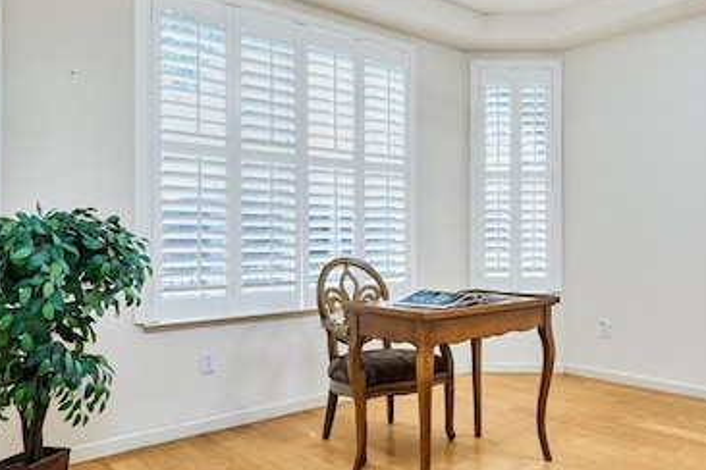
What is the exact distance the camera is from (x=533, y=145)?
183 inches

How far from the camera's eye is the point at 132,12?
3.31 m

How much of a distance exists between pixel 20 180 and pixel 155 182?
1.91ft

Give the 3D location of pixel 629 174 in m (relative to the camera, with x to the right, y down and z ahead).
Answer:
(2.03, -0.44, 4.21)

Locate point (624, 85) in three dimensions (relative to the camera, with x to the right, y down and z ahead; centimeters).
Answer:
(200, -110, 425)

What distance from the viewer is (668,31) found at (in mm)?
3971

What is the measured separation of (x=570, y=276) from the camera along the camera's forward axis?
4561mm

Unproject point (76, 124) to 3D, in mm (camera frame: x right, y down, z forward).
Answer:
(-1308, -536, 3177)

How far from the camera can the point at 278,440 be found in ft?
10.9

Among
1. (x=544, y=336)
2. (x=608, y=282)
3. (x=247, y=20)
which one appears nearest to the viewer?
(x=544, y=336)

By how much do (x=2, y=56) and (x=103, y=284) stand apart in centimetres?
121

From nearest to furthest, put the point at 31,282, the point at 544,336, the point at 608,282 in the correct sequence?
the point at 31,282, the point at 544,336, the point at 608,282

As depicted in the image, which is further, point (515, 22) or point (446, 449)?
point (515, 22)

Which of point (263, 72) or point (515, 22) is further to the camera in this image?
point (515, 22)

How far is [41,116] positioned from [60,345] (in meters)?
1.24

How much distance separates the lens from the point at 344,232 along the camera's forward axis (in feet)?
13.4

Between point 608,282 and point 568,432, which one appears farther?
point 608,282

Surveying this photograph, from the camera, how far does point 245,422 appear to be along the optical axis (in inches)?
143

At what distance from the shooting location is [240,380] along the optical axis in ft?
11.9

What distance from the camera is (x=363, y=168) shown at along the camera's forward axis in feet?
13.6

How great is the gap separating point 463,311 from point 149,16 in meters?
2.26

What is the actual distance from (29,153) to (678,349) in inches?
156

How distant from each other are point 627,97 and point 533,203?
41.3 inches
